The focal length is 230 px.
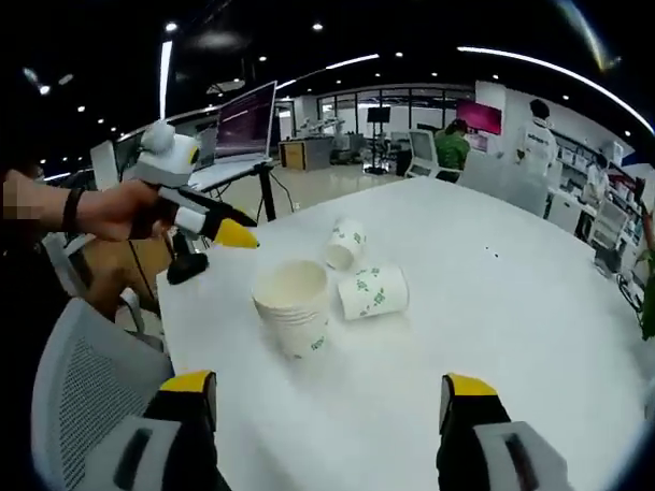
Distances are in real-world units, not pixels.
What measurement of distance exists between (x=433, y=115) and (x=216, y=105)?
533.8cm

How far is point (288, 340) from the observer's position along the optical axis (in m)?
0.202

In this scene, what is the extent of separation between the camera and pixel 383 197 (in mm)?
734

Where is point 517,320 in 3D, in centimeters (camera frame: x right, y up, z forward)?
(30.1, -10.9, 24.7)

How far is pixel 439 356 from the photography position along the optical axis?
0.225m

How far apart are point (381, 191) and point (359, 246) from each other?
47.0 cm

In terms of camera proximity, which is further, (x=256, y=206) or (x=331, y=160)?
(x=331, y=160)

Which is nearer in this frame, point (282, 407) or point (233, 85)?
point (282, 407)

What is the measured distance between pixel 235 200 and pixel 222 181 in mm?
3154

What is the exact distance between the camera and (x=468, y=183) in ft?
2.971

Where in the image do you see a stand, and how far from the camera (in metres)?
[268, 193], 0.787 metres

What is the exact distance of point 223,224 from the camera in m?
0.225

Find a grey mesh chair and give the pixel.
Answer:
[89, 389]

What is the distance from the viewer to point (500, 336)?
0.755ft

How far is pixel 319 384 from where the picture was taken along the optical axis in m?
0.211

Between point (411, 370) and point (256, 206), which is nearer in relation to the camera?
point (411, 370)

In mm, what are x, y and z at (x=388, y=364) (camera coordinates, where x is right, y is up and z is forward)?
(71, -135, 225)

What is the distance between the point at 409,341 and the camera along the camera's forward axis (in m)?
0.252

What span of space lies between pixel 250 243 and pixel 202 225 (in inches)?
2.31
